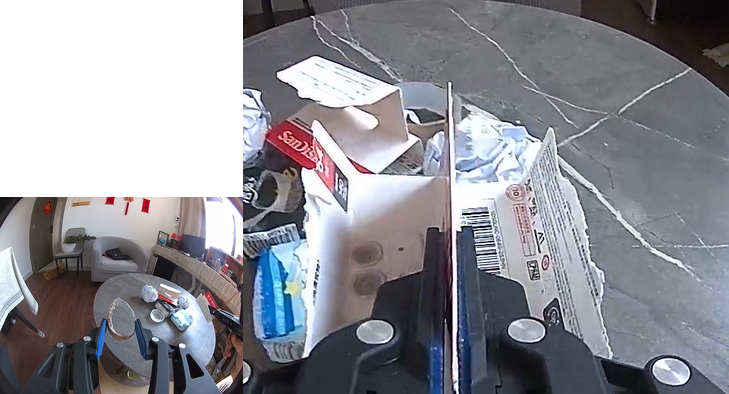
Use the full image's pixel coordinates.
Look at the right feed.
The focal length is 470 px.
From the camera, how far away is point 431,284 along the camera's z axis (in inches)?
3.90

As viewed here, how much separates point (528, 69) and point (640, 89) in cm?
8.2

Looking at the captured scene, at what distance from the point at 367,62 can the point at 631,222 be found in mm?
229

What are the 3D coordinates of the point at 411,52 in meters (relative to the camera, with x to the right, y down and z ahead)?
(-0.057, -0.111, 0.345)

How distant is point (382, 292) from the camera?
0.098 metres

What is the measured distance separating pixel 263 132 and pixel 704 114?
0.273 m

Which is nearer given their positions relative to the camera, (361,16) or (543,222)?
(543,222)

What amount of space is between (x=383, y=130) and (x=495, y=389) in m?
0.183

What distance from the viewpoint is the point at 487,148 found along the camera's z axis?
21.7 centimetres

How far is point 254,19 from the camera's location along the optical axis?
5.207 ft

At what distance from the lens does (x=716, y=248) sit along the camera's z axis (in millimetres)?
209

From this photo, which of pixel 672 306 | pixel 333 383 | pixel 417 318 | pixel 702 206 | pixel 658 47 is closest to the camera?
pixel 333 383

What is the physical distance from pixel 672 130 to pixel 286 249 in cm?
22.8

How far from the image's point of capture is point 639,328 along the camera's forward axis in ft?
0.606

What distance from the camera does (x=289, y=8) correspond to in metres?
1.635

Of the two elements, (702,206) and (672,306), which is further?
(702,206)

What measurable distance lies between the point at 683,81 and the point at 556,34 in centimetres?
11.2

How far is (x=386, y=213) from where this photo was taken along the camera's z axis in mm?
139

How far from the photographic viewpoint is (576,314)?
117 mm

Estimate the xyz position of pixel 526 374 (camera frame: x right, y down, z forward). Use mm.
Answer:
(7, 32, 79)

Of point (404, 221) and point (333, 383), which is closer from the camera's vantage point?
point (333, 383)

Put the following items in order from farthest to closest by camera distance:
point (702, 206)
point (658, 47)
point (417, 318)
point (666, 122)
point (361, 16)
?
point (658, 47) → point (361, 16) → point (666, 122) → point (702, 206) → point (417, 318)

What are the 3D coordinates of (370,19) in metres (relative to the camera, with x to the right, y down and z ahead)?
(-0.103, -0.158, 0.388)
